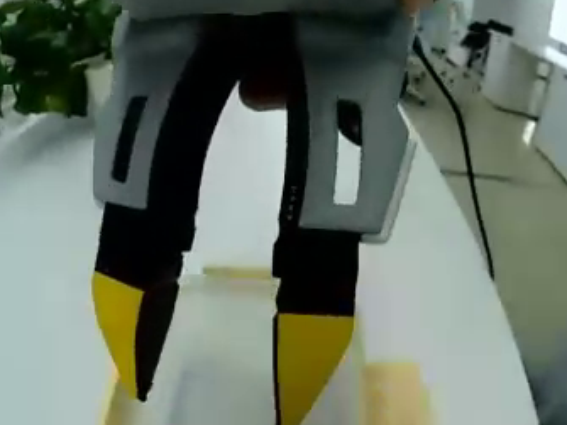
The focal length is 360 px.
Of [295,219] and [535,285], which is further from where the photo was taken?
[535,285]

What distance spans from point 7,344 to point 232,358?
0.667ft

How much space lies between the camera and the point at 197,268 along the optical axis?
29.3cm

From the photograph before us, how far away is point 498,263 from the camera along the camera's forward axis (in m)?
1.401

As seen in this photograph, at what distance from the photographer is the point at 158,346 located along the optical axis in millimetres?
121

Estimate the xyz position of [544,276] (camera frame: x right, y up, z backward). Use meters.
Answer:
(1.205, -0.243, -1.327)

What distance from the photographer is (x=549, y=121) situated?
7.153 ft

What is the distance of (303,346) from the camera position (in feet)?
0.320

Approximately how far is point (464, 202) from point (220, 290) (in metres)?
1.775

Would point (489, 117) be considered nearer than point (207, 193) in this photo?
No

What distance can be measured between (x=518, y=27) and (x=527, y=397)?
4.162 m

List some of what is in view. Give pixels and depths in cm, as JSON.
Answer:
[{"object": "potted green plant", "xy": [46, 41], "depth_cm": 41.3}]

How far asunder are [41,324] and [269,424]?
21.0 cm

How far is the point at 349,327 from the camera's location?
0.096 meters

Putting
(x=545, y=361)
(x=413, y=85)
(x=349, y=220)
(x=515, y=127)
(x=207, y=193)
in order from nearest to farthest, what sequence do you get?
(x=349, y=220) → (x=545, y=361) → (x=207, y=193) → (x=515, y=127) → (x=413, y=85)

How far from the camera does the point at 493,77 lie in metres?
2.949

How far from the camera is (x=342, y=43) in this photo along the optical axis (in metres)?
0.090

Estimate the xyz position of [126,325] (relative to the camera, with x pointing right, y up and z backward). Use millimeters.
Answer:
(-53, -36, -107)
